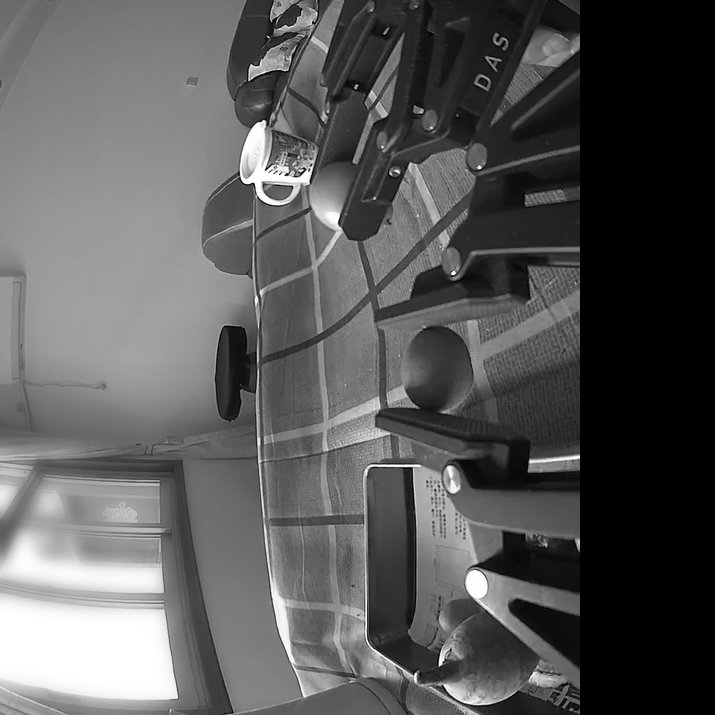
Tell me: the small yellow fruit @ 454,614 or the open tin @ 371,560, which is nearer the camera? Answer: the small yellow fruit
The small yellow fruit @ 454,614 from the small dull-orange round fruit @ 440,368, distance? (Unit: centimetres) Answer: 17.8 cm
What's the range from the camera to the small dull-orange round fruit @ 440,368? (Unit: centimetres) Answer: 10.4 cm
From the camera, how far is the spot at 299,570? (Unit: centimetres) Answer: 34.5 cm
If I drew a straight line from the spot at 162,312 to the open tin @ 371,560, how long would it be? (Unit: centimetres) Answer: 241.9 cm
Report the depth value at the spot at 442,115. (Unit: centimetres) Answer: 7.4 cm
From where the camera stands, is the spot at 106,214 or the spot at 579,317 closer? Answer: the spot at 579,317
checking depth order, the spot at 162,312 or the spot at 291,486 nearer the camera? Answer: the spot at 291,486
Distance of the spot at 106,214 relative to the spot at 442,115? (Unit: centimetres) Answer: 263.8 cm
